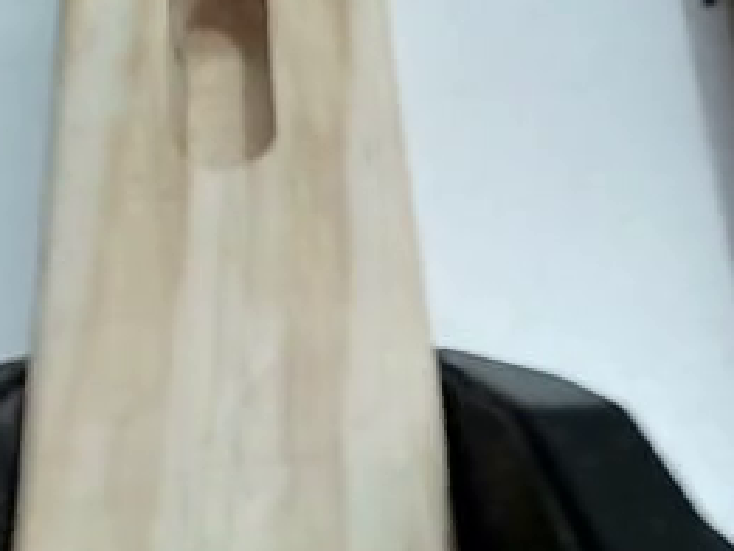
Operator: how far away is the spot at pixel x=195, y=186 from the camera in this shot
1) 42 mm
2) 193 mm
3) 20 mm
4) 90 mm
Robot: 4)
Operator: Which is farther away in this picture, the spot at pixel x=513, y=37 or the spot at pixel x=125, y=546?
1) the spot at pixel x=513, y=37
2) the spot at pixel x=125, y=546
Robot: 1)
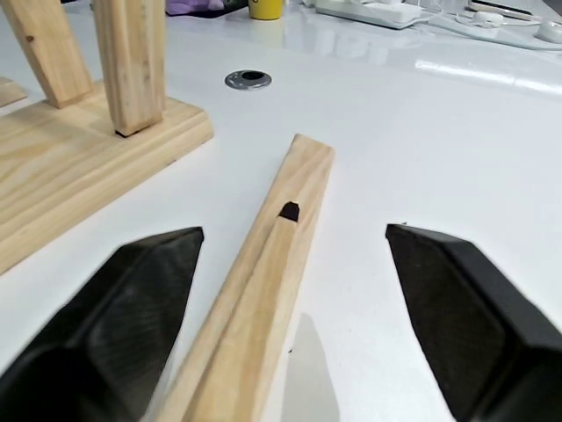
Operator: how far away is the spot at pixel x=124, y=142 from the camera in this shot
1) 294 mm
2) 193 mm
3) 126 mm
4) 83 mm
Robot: 2)
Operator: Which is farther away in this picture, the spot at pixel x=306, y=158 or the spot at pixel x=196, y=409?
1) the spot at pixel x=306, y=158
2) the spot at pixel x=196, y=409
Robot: 1)
